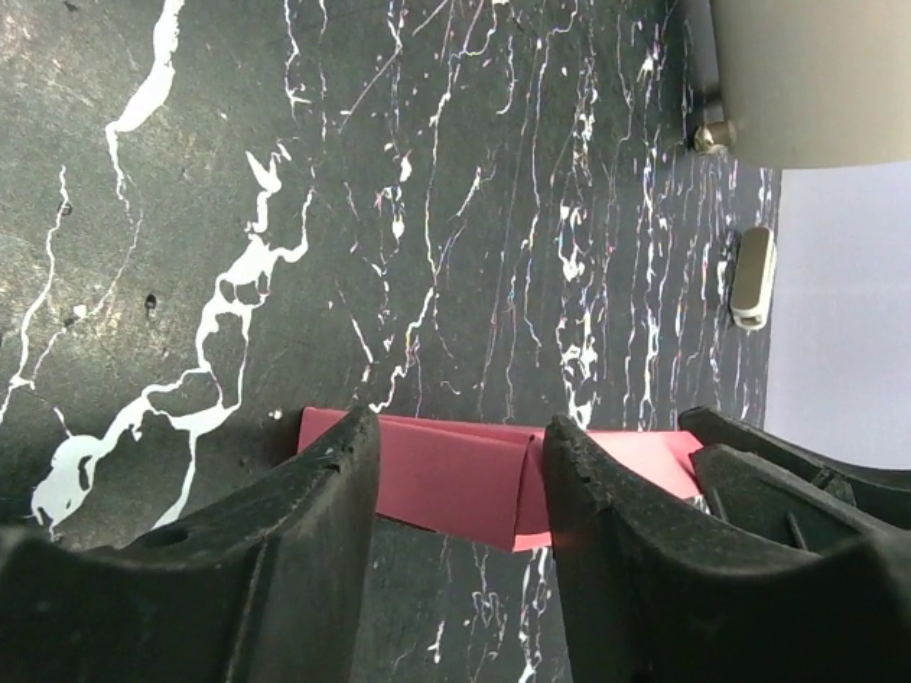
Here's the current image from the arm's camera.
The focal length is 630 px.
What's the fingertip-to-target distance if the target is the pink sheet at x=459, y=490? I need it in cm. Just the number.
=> 1.5
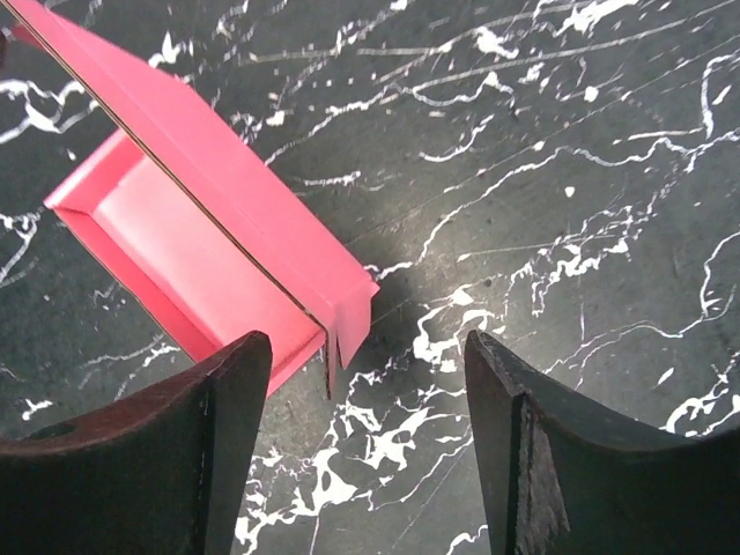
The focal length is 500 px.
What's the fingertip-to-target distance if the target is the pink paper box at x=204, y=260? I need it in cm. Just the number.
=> 12.7
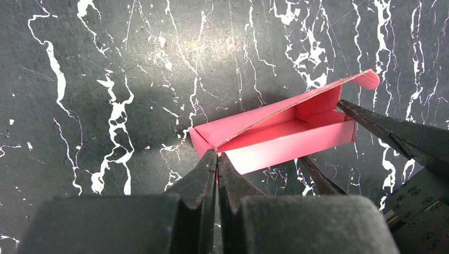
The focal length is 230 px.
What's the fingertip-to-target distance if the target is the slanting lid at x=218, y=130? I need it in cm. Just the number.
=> 1.8
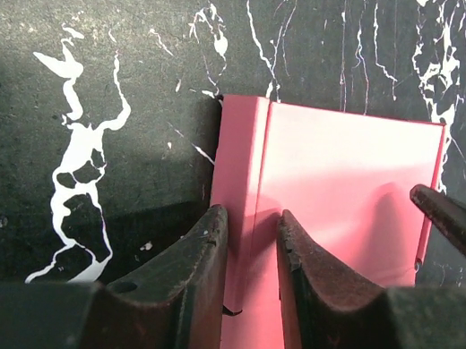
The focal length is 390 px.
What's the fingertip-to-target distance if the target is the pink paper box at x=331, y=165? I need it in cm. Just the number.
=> 3.9
